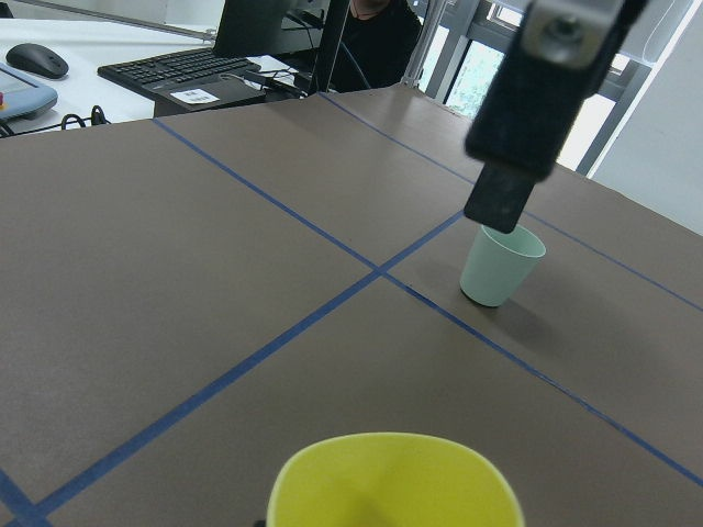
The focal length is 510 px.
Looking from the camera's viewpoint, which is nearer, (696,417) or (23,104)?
(696,417)

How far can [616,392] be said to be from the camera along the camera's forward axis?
1.790ft

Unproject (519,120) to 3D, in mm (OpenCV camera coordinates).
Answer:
(39, -34, 120)

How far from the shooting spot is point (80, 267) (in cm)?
44.5

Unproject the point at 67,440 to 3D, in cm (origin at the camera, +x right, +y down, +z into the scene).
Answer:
(-17.9, 11.1, 32.0)

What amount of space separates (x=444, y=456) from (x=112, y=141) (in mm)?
604

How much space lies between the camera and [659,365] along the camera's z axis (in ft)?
2.030

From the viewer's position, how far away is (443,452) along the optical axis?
179mm

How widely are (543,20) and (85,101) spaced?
38.21 inches

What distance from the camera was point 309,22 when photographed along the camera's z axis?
110.7cm

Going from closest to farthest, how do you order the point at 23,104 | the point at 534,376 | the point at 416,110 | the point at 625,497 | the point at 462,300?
the point at 625,497 < the point at 534,376 < the point at 462,300 < the point at 23,104 < the point at 416,110

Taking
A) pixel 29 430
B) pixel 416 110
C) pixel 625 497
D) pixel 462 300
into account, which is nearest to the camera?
pixel 29 430

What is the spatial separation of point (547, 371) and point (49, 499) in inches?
17.80

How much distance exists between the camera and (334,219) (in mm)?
652

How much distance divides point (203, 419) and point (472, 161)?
789 mm

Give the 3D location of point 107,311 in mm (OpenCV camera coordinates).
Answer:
(-199, 37, 415)

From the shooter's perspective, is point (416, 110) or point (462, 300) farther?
point (416, 110)

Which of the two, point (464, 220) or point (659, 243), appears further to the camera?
point (659, 243)

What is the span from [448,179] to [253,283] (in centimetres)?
50.0

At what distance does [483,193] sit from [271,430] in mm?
255

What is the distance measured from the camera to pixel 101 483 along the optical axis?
12.04 inches

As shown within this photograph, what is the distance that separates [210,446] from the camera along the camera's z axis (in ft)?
1.144

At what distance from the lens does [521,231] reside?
1.970ft
